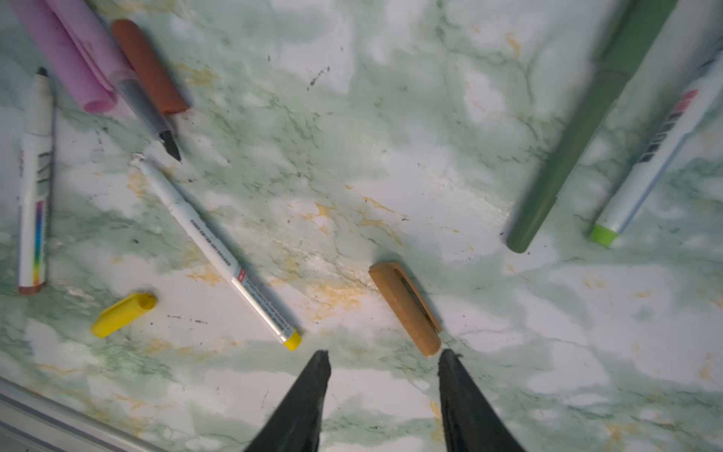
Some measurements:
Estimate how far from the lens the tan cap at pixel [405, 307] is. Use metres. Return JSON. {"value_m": 0.136}
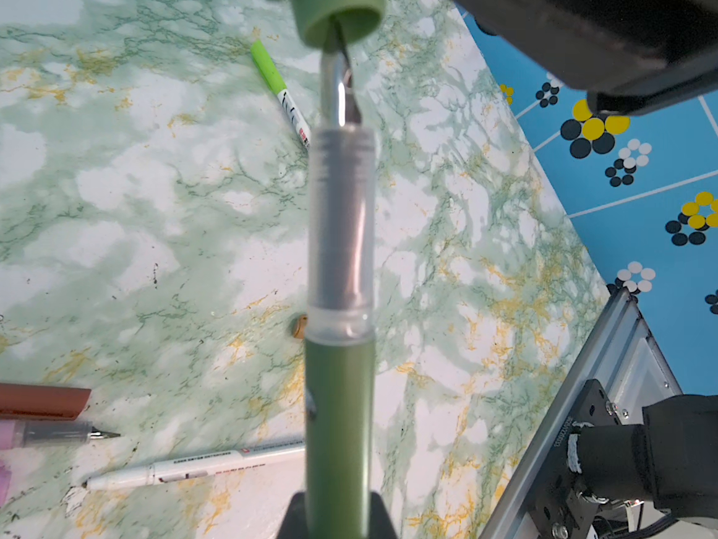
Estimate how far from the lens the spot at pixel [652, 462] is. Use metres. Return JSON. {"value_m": 0.363}
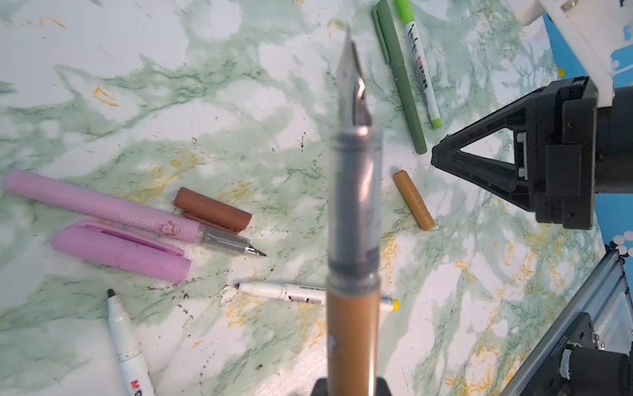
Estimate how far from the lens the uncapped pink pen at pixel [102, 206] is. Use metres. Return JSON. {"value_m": 0.167}
